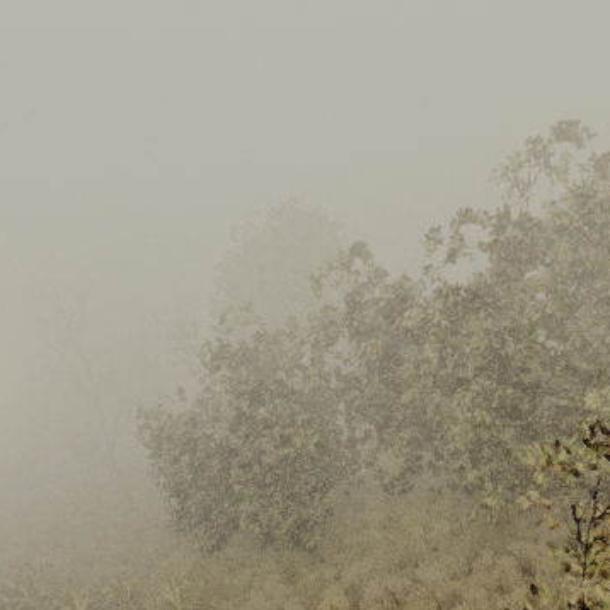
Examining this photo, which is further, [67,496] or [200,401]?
[67,496]

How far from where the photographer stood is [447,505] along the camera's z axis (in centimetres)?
1341

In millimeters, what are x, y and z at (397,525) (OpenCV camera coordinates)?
(2375, 5692, 13682)

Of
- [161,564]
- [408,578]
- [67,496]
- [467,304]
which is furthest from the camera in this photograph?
[67,496]

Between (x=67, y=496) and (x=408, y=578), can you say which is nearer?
(x=408, y=578)

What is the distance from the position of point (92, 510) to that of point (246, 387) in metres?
19.3

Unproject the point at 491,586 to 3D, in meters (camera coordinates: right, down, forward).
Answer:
(3.36, 5.11, 9.56)

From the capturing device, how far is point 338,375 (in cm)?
1511

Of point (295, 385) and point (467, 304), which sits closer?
point (467, 304)

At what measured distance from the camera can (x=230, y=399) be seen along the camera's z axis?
54.0 ft

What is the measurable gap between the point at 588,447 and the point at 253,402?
1284cm

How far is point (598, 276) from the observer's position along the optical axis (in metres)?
10.3

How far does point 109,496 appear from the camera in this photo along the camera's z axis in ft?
108

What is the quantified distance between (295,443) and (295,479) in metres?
1.15

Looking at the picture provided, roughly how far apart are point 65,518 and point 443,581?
27.5 metres

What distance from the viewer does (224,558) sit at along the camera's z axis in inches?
606

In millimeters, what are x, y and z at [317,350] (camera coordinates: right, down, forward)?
(378, 1391, 15967)

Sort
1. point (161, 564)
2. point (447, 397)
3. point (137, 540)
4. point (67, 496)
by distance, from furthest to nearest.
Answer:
point (67, 496) → point (137, 540) → point (161, 564) → point (447, 397)

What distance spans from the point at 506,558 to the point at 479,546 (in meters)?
1.57

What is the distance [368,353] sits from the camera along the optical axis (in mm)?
13728

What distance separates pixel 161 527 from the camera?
2144 cm

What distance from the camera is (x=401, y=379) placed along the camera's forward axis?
13.0 metres

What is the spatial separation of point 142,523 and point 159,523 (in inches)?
103
